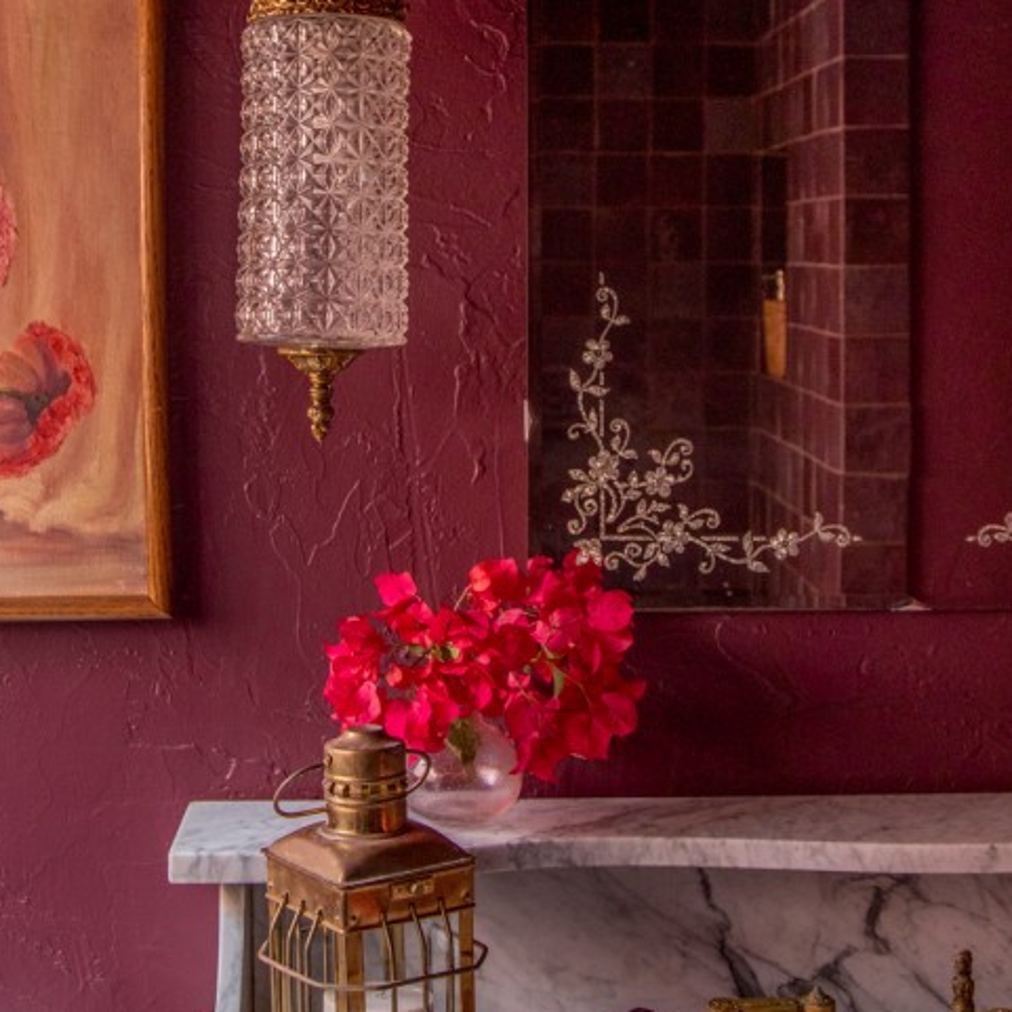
**Question:** What's the distance to the brass candle lantern @ 371,975 from the camera position? Use feet. Round it.
**Answer:** About 5ft.

**Question:** The bougainvillea bouquet @ 493,661 — depth? Use feet. Round it.
**Answer:** About 5ft from the camera.

**Question:** Compute the depth of the spot at pixel 518,970 in camera coordinates. Use feet. Round it.
**Answer:** I'd estimate 5ft.

**Question:** How far off is the spot at pixel 270,653 from whoever took this picture? Use feet. Round it.
**Answer:** 6ft, roughly.

**Question:** What's the camera's distance to the spot at pixel 70,497? Use feet. Round it.
**Answer:** It's 6ft away.

**Question:** From this vantage point, how far off is the spot at pixel 823,327? Use feet. Round it.
**Answer:** I'd say 5ft.

**Question:** What's the distance between the spot at pixel 823,327 and the bougainvillea bouquet @ 493,661? Use feet. Round it.
**Answer:** approx 1ft

